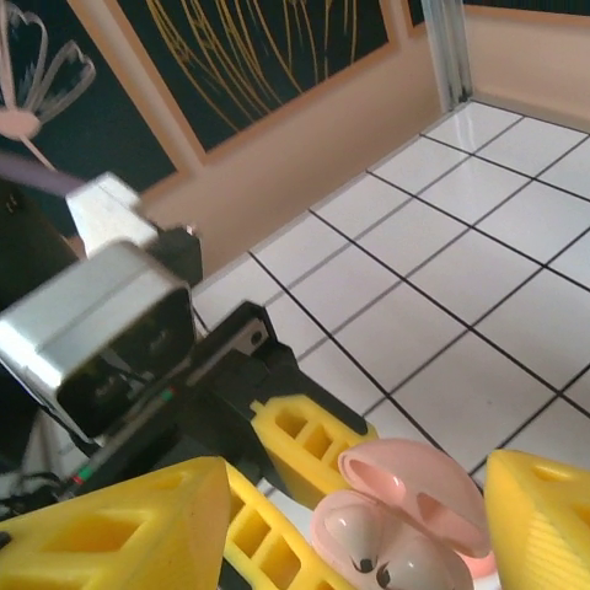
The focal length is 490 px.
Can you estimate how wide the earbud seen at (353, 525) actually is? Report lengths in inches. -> I'd estimate 0.5 inches.
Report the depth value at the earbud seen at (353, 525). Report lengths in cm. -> It's roughly 13.1 centimeters from the lens.
